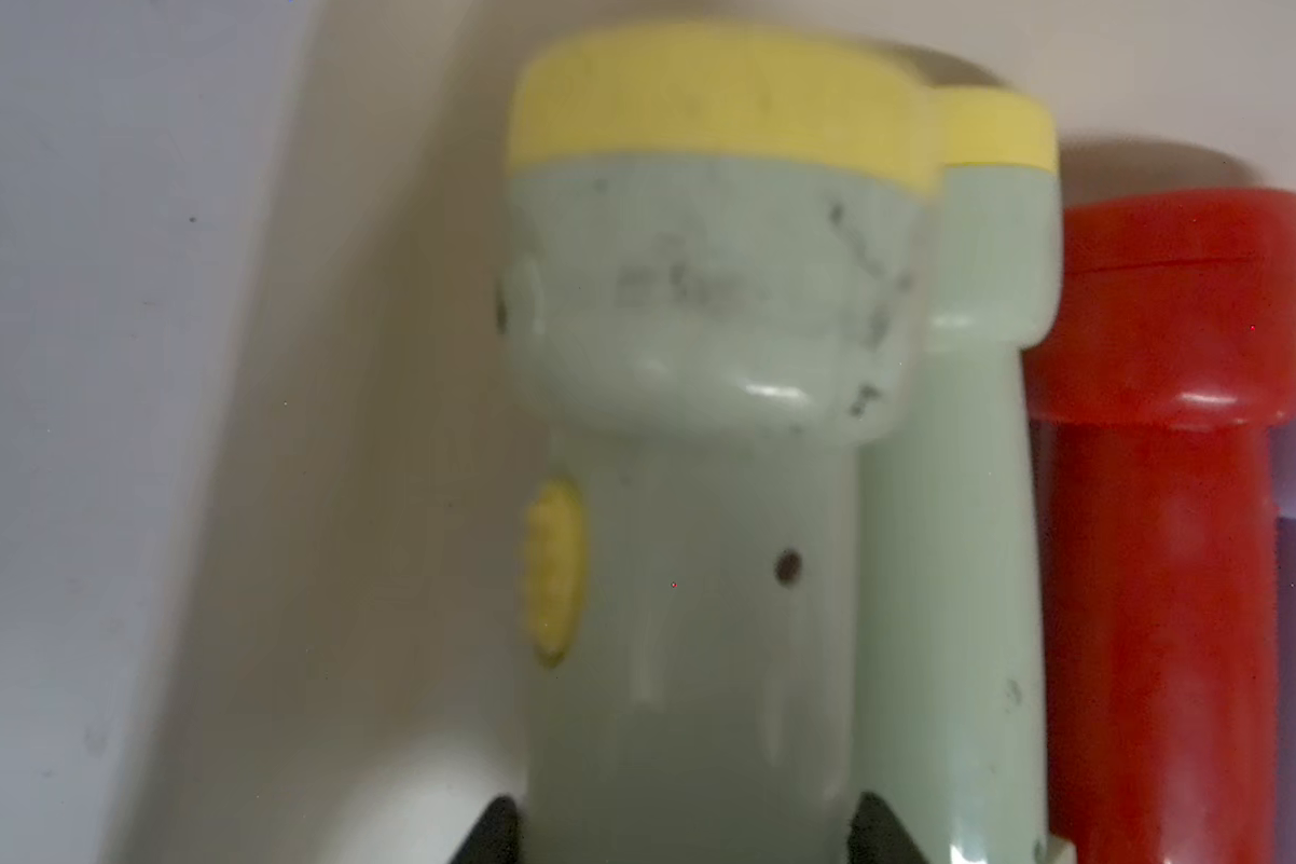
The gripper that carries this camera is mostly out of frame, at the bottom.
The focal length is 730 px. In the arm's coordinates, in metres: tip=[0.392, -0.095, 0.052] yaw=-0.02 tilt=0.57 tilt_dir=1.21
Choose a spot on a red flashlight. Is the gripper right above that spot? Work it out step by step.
Red flashlight: at (1171, 364)
Where the gripper would land: (638, 727)
Error right in the picture ~ 0.076 m
Error up in the picture ~ 0.059 m
Picture right, in the arm's axes = (cos(yaw), sin(yaw)) = (cos(-0.02), sin(-0.02)) = (1.000, -0.020)
Picture up, in the arm's axes = (-sin(yaw), cos(yaw)) = (0.020, 1.000)
Move = error right * picture right + error up * picture up = 0.076 * (1.000, -0.020) + 0.059 * (0.020, 1.000) = (0.077, 0.057) m
New position = tip + move = (0.392, -0.095) + (0.077, 0.057) = (0.469, -0.038) m
Distance to move = sqrt(0.077**2 + 0.057**2) = 0.096 m
Lined up (within 0.02 m)? 0.096 >= 0.02, so no
